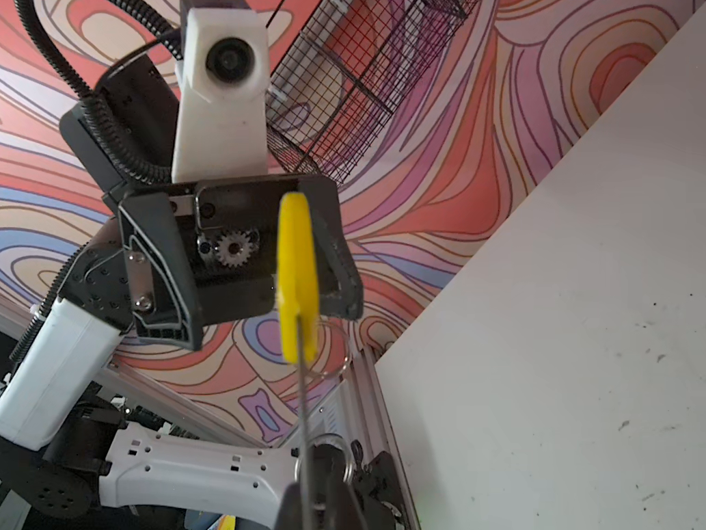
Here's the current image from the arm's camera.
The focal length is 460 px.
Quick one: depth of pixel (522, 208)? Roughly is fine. about 687 mm
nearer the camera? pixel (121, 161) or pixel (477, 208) pixel (121, 161)
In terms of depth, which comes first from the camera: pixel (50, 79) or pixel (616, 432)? pixel (616, 432)
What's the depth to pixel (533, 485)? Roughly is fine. about 460 mm
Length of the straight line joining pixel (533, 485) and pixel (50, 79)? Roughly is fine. about 717 mm
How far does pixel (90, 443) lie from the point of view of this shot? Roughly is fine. about 431 mm
